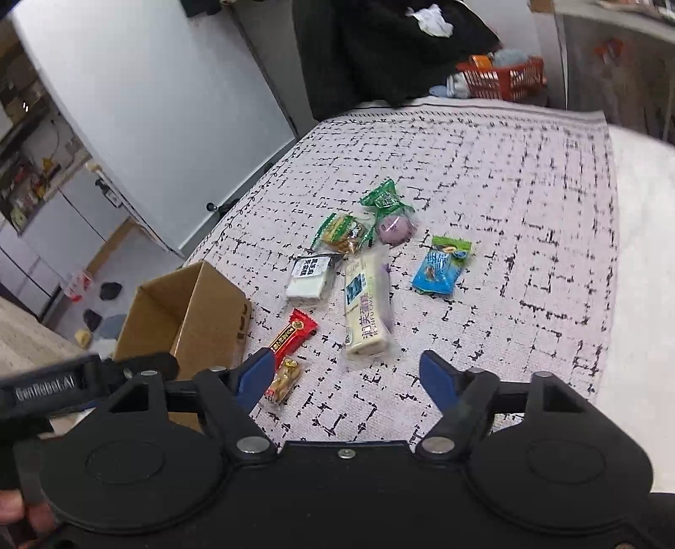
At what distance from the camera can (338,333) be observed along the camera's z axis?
0.318 meters

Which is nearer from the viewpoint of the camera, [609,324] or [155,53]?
[609,324]

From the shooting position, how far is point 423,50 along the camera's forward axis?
0.540 meters

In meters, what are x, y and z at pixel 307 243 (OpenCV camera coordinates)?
(-0.053, -0.048, 0.428)

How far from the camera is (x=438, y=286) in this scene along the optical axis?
0.289 metres

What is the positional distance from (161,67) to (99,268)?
1693 millimetres

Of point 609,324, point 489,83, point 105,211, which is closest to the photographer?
point 609,324

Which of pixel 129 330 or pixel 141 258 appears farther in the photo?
pixel 141 258

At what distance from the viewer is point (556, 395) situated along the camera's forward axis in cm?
7.1

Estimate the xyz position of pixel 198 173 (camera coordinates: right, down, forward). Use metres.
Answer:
(-0.703, -0.500, 1.320)

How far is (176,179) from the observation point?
124.7 cm

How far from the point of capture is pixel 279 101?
149.6cm

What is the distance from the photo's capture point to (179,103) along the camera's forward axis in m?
1.116

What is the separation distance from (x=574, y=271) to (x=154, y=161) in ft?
4.866

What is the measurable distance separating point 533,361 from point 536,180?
23.5 centimetres

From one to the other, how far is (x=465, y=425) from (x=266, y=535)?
4.8 centimetres

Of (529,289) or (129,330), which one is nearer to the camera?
(529,289)

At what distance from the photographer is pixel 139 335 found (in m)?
0.357

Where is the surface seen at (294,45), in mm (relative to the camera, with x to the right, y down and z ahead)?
(-233, -1044, 1115)

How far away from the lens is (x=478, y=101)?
483mm

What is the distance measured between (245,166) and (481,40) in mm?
1282

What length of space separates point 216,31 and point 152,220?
97.9 cm

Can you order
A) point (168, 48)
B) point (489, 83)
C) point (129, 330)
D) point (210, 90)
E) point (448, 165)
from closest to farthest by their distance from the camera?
point (129, 330) < point (448, 165) < point (489, 83) < point (168, 48) < point (210, 90)
